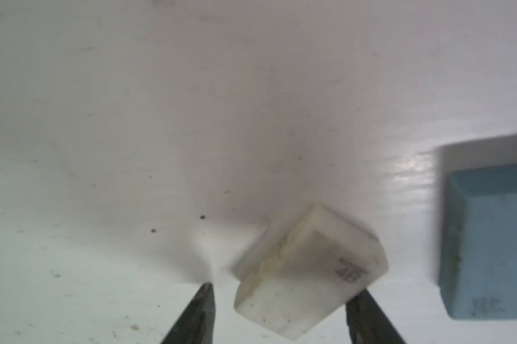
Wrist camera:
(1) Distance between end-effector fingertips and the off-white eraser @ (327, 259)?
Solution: 3.1 cm
